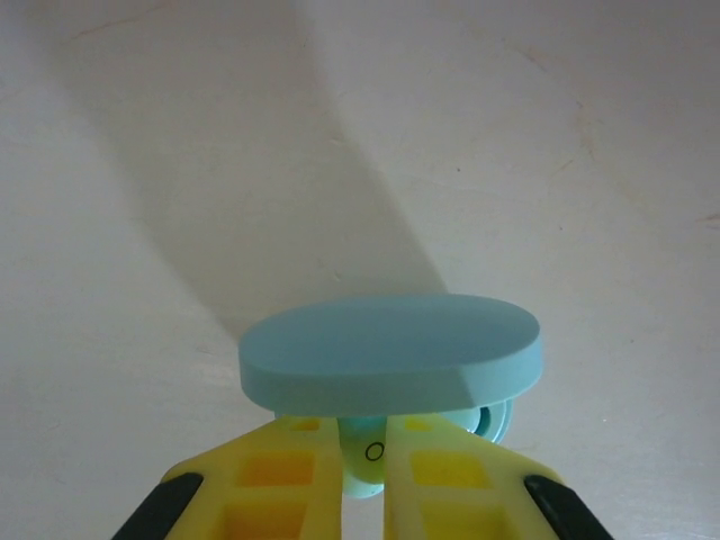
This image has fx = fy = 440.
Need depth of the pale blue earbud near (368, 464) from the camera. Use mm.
86
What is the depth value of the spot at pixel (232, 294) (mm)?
123
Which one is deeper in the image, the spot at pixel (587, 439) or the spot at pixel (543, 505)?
spot at pixel (587, 439)
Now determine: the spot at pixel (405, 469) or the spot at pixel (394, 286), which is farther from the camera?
spot at pixel (394, 286)
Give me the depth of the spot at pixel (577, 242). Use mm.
117
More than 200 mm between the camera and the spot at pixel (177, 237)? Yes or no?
No.
